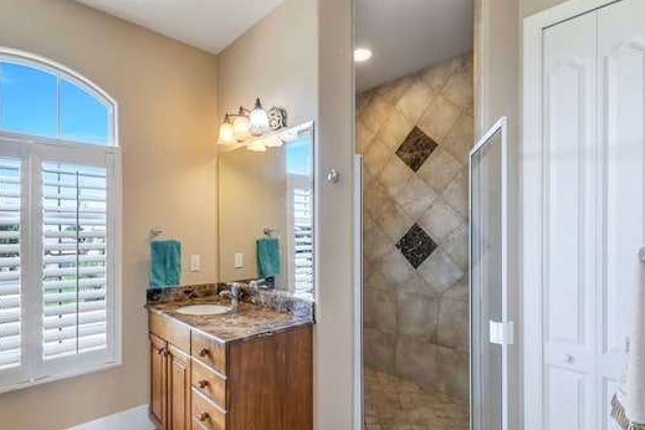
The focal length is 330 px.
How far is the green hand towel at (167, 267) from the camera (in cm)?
246.5
